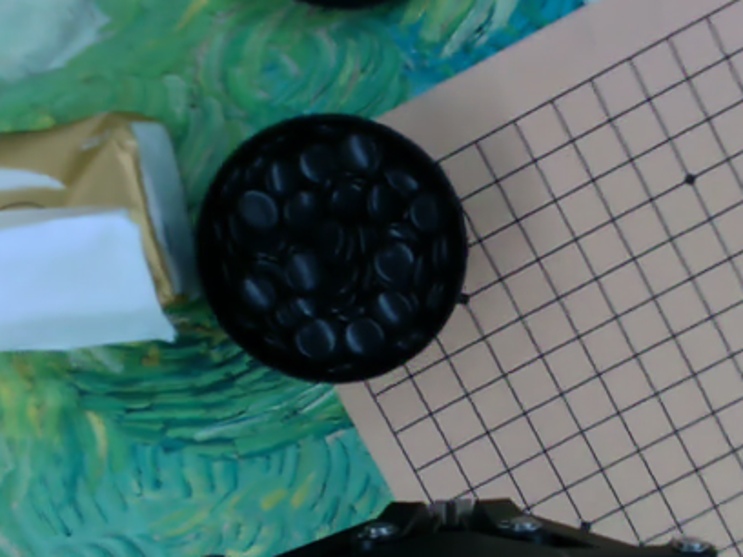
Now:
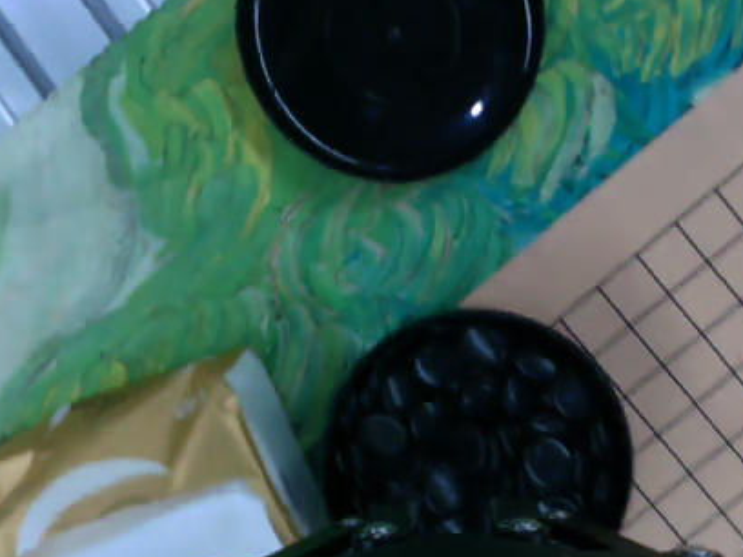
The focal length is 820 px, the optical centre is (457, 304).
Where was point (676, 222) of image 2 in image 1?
[552, 101]
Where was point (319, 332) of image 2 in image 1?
[226, 125]
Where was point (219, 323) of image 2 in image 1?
[141, 99]
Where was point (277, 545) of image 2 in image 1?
[145, 275]
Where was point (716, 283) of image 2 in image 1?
[575, 159]
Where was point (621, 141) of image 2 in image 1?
[520, 20]
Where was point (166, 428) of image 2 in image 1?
[70, 154]
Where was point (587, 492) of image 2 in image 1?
[422, 296]
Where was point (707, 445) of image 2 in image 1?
[541, 296]
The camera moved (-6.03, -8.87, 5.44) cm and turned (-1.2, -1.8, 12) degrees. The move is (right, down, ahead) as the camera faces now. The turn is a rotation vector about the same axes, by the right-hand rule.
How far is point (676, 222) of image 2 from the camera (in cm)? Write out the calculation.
In image 1: (552, 101)
Lens distortion: small
Without the rotation = (552, 101) rotated by (1.2, 1.8, -12) degrees = (532, 64)
Disparity in y = 64 - 222 = -158 px
Pixels from centre = 64 - 304 = -240 px
Depth = (focal length · move down - pixels from centre · move ahead) / disparity = (820 · (-8.87) - (-240) · 5.44) / (-158) = (-7273.4 - (-1305.6)) / (-158) = -5967.8 / (-158) = 37.8 cm
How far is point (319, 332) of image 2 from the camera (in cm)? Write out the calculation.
In image 1: (226, 125)
Lens distortion: small
Without the rotation = (226, 125) rotated by (1.2, 1.8, -12) degrees = (219, 158)
Disparity in y = 158 - 332 = -174 px
Pixels from centre = 158 - 304 = -146 px
Depth = (focal length · move down - pixels from centre · move ahead) / disparity = (820 · (-8.87) - (-146) · 5.44) / (-174) = (-7273.4 - (-794.24)) / (-174) = -6479.16 / (-174) = 37.2 cm
